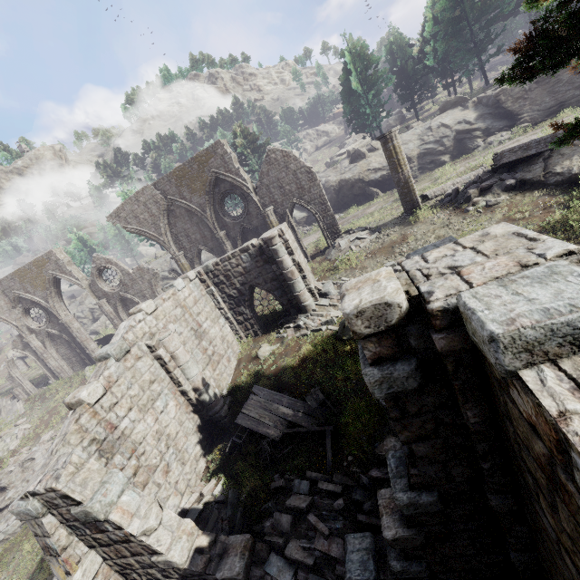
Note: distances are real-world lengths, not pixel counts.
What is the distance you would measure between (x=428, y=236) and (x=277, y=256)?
7.76 metres

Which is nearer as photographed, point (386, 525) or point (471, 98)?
point (386, 525)

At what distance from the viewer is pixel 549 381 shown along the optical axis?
5.72 ft

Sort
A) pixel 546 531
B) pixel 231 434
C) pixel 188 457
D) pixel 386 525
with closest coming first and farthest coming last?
pixel 546 531, pixel 386 525, pixel 188 457, pixel 231 434

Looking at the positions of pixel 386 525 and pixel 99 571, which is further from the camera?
pixel 99 571

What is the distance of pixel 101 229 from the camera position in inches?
2682

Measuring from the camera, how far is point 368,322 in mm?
3197

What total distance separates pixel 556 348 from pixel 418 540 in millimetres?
4827

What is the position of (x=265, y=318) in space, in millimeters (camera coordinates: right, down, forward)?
(-1413, 1618, 16438)

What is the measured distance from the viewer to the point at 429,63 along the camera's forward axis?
33.8 meters

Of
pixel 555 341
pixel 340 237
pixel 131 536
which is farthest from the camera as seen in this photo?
pixel 340 237

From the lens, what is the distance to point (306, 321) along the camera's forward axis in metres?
13.7

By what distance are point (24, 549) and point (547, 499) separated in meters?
18.3

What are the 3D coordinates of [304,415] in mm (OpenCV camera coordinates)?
(477, 4260, 9844)

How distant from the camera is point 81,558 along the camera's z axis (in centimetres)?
650

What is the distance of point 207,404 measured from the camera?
11328 mm

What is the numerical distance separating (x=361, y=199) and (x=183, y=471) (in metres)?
28.0

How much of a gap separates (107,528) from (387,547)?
5.82 meters

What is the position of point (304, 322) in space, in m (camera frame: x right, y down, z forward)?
(0.71, 1.53, 13.76)

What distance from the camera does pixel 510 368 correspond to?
189cm

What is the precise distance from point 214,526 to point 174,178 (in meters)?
19.2

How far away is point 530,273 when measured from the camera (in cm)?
214
